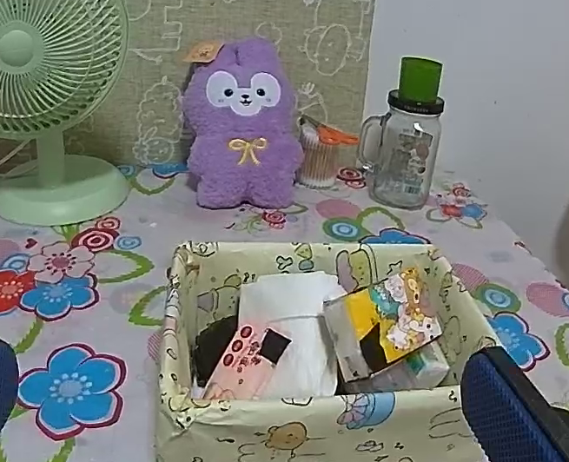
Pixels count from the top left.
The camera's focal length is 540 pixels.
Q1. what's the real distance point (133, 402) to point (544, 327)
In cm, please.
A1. ~38.0 cm

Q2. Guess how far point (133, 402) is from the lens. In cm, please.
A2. ~36.0 cm

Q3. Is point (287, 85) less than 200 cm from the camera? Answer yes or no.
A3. Yes

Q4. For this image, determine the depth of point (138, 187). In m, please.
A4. ~0.668 m

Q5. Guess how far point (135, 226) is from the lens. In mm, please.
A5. ~583 mm

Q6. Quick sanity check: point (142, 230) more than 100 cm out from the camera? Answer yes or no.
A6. No

